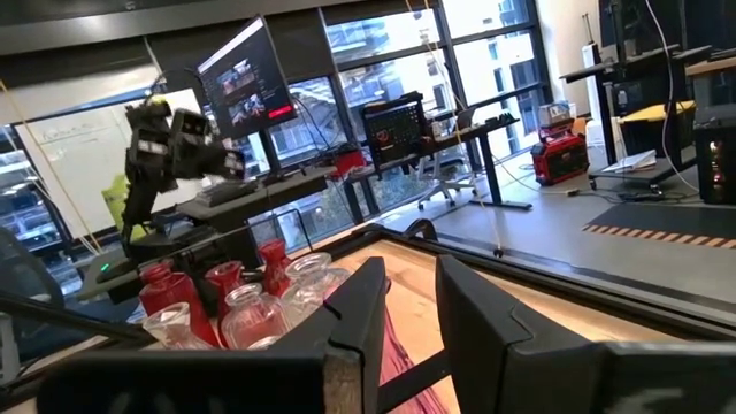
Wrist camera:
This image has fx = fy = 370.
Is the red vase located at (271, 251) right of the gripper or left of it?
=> left
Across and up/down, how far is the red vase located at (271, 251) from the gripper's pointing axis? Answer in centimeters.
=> 13.8 cm left, 15.7 cm down.
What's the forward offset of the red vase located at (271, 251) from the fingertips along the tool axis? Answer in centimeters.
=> Approximately 31.6 cm.
